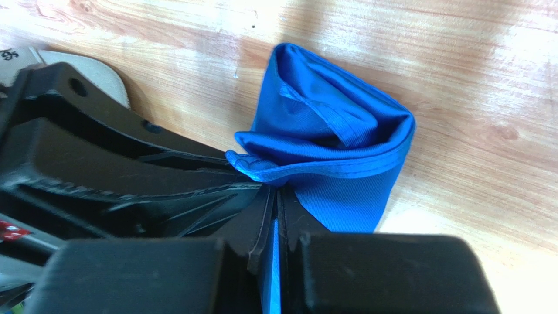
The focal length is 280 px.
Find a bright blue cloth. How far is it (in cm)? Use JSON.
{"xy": [334, 130], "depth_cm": 12.6}
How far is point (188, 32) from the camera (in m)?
0.172
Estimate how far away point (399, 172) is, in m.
0.134
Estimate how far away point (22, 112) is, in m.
0.095
